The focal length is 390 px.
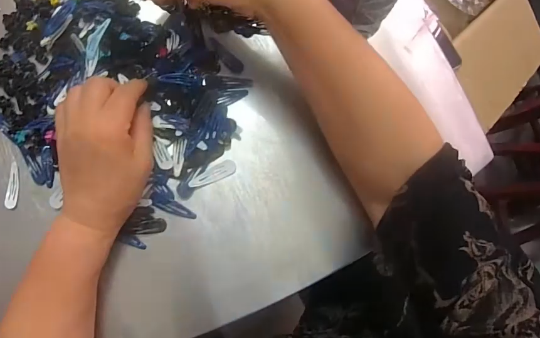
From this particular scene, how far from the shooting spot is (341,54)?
11.46 inches

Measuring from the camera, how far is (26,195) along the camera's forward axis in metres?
0.321

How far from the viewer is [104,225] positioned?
0.927 feet

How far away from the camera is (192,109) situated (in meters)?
0.353

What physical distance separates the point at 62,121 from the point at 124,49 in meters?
0.104

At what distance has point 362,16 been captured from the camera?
1.128ft

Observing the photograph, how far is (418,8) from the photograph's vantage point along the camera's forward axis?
0.439m

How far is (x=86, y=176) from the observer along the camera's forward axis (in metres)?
0.274

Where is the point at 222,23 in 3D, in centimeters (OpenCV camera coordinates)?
(-4.5, -14.7, 37.2)

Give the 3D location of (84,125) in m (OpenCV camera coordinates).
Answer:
(-0.144, -0.032, 0.276)

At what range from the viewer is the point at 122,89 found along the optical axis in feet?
0.987

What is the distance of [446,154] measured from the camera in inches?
12.54

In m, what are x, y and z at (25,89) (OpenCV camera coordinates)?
(-0.247, -0.076, 0.329)

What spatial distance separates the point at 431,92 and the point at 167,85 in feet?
0.962
